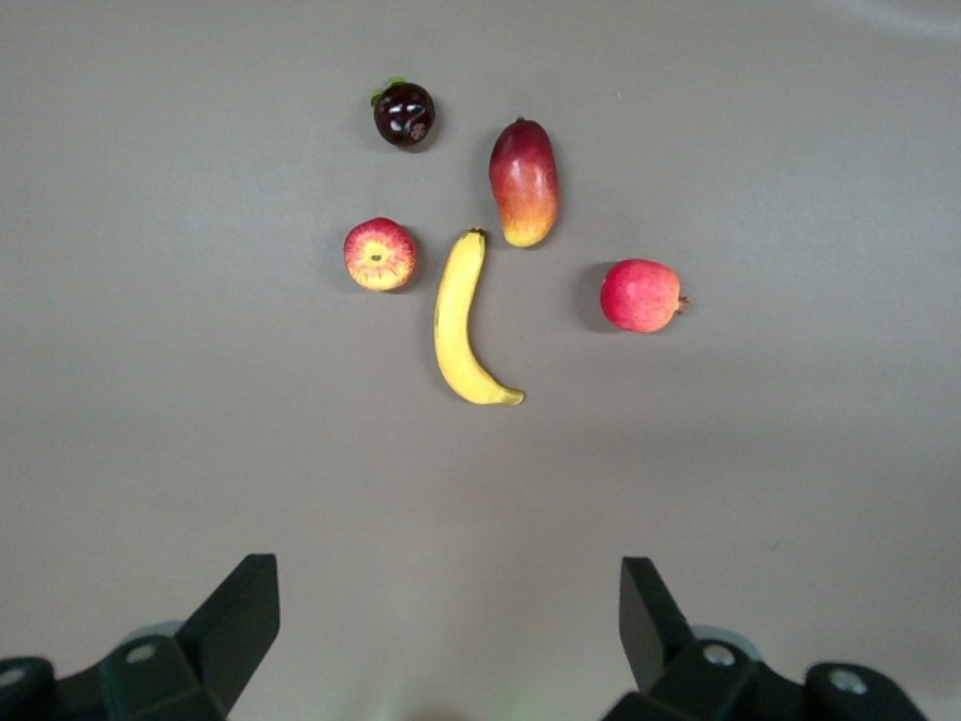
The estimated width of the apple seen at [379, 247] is 7 cm.
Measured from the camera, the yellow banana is 61 cm away.
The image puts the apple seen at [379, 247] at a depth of 57 cm.
